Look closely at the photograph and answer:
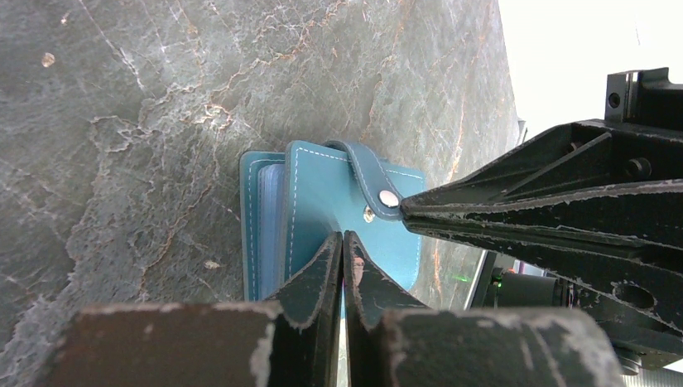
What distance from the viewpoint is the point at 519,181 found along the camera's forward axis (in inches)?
5.21

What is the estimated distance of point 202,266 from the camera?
12.4 centimetres

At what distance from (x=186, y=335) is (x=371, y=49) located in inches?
8.03

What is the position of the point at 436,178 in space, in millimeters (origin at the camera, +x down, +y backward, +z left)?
(-12, -283, -75)

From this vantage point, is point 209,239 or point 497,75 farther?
point 497,75

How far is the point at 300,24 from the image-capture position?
16.2 cm

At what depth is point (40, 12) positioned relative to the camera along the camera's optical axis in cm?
9.0

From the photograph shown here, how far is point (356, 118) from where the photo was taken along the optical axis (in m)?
0.196

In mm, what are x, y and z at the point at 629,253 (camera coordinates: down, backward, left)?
(18, -102, -84)

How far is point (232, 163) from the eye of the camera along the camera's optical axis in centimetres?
13.4

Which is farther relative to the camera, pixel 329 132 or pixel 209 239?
pixel 329 132

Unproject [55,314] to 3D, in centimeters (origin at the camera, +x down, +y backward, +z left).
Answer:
(3.1, -9.2, 7.4)

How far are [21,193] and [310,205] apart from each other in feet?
0.273

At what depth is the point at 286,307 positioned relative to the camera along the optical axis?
0.244 ft

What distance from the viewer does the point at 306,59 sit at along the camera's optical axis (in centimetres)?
16.6

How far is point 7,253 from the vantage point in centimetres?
8.5

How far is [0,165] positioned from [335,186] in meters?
0.102

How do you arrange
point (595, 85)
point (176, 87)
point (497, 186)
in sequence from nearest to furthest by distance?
point (176, 87), point (497, 186), point (595, 85)

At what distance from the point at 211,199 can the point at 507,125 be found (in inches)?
17.07

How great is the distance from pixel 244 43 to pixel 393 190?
3.38 inches

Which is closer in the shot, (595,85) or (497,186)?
(497,186)

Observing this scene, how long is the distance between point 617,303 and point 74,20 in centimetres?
37.8

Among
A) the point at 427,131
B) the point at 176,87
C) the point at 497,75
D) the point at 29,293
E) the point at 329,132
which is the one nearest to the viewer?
the point at 29,293
